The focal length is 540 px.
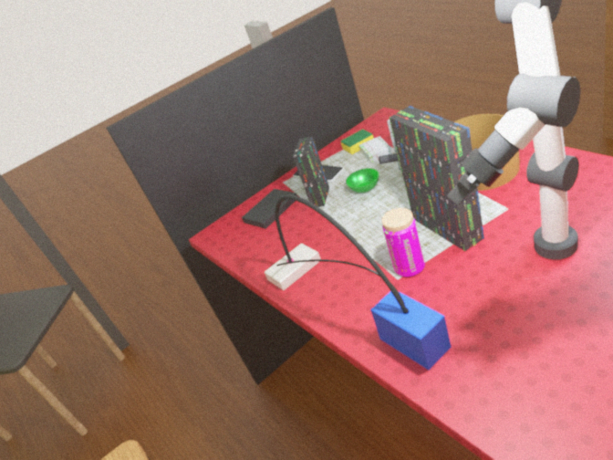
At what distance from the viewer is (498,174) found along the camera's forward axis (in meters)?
0.775

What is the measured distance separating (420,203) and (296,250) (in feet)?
1.088

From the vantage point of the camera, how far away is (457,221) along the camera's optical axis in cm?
117.2

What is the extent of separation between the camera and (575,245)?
3.587 feet

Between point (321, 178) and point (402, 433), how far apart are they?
3.046 feet

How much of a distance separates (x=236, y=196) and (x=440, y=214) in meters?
0.827

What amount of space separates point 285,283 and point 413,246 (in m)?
0.328

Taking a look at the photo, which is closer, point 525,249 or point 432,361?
point 432,361

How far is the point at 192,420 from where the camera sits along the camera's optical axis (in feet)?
7.072

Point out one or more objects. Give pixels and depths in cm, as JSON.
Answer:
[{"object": "jar", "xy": [403, 242], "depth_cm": 114.3}, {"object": "sponge", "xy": [356, 141], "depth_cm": 171.4}, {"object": "bowl", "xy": [362, 180], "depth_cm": 156.9}, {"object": "box", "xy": [436, 174], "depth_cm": 114.8}]

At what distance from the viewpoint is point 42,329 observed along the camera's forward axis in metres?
2.139

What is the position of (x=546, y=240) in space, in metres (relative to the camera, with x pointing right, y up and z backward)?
(0.507, -0.022, -1.114)

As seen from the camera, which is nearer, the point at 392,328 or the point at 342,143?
the point at 392,328

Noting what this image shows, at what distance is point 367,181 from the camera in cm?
156.4

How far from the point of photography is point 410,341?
0.987 m

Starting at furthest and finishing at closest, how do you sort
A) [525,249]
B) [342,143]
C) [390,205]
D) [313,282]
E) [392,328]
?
[342,143]
[390,205]
[313,282]
[525,249]
[392,328]

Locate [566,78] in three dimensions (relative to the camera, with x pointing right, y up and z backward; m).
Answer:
(0.347, 0.202, -0.705)

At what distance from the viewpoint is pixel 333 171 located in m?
1.662
